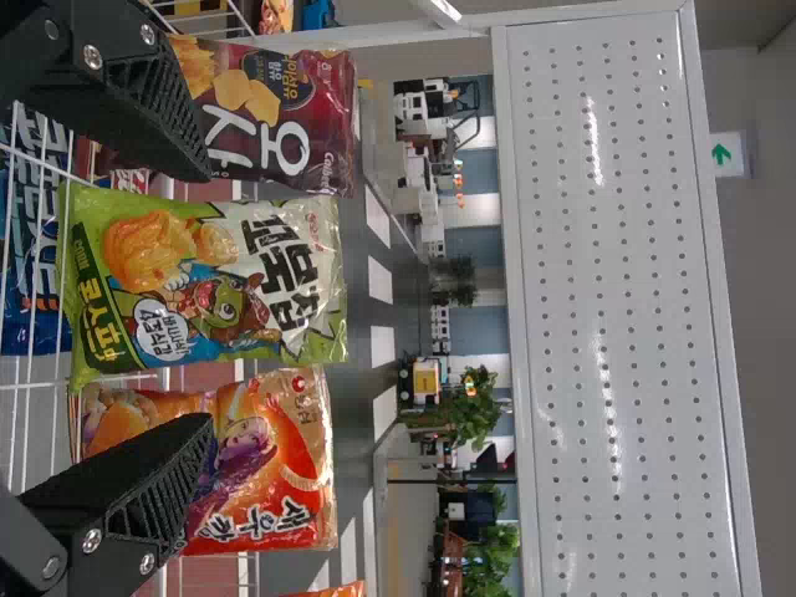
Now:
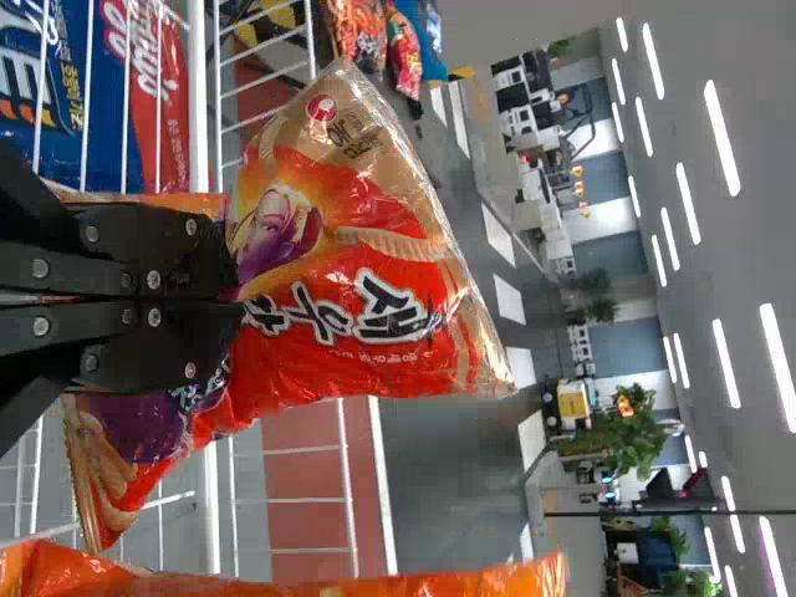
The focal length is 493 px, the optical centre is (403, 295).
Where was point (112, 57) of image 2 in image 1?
hidden
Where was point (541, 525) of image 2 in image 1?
[383, 490]
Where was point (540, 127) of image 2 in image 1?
[430, 116]
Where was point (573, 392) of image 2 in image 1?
[428, 370]
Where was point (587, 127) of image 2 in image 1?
[473, 122]
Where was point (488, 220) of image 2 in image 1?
[369, 201]
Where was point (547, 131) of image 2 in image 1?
[436, 120]
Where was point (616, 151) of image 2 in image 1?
[495, 148]
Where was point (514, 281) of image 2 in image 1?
[387, 262]
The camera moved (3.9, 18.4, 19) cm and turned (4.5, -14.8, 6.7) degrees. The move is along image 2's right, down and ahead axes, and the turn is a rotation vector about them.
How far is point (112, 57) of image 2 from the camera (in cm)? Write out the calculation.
Match in image 1: hidden, so can't triangulate
Depth ≈ 32.1 cm
